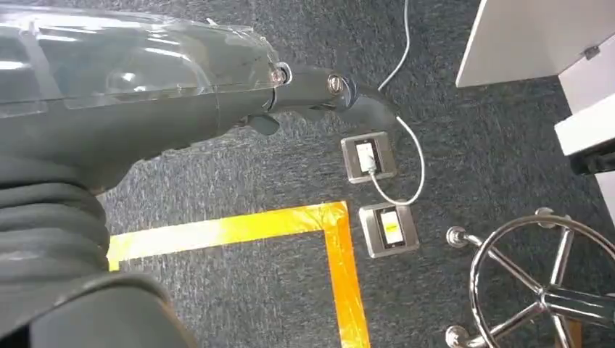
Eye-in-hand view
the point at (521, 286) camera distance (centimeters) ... 66
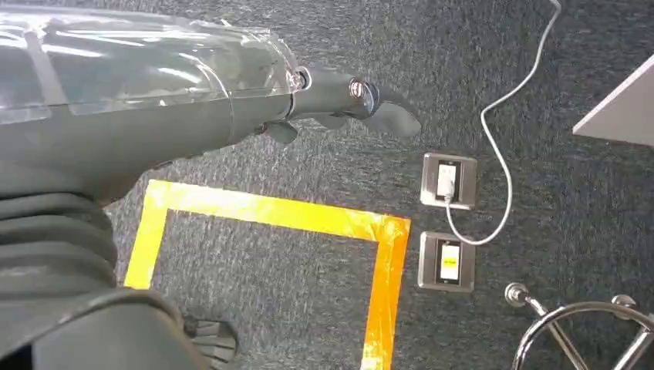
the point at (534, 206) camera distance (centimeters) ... 70
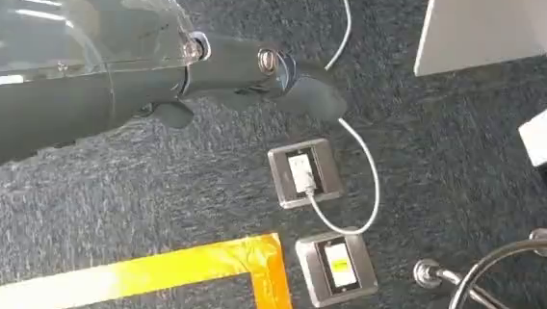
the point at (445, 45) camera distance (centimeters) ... 74
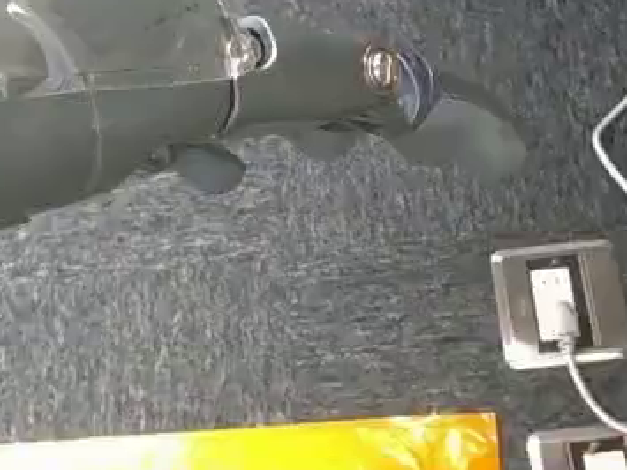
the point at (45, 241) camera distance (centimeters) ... 80
